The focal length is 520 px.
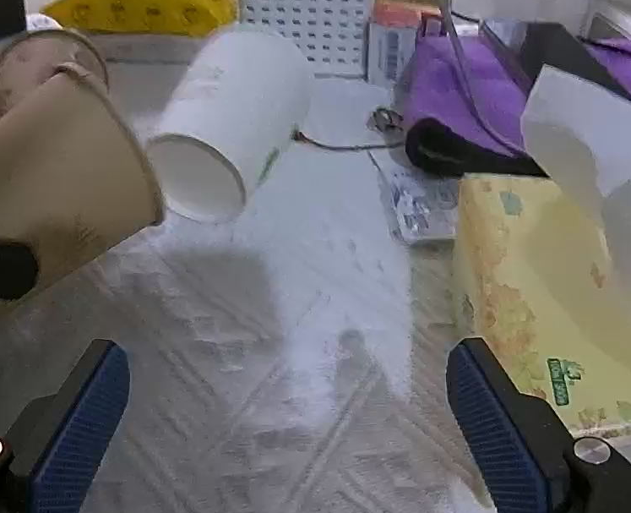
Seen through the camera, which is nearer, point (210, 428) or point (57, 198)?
point (57, 198)

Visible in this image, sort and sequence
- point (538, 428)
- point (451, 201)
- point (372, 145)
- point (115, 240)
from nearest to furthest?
point (538, 428)
point (115, 240)
point (451, 201)
point (372, 145)

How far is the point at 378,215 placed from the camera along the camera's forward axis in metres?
0.252

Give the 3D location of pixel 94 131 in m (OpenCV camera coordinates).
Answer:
(-0.070, -0.039, 0.151)

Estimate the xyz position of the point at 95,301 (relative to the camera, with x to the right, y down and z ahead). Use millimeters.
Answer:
(-91, 20, 203)

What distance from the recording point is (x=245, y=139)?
21.7 centimetres

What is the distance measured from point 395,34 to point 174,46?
0.165 m

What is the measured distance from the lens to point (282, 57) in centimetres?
24.0

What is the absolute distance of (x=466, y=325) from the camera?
6.83 inches

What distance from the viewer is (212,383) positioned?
0.181 m

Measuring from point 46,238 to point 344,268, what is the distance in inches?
4.90

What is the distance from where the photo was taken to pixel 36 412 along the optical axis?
83mm

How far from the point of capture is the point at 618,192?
142mm

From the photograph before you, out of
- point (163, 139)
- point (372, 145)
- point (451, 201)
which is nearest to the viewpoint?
point (163, 139)

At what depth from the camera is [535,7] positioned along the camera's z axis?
1820mm

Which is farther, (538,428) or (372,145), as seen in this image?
(372,145)

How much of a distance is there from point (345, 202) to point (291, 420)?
12.1 centimetres

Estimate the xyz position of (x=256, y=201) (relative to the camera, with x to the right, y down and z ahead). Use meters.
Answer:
(-0.029, -0.027, 0.255)

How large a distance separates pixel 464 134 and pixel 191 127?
5.68 inches

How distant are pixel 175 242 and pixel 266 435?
0.104m

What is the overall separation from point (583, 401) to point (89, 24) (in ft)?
1.274

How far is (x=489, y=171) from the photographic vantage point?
26.5 cm

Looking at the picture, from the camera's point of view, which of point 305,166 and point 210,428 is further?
point 305,166
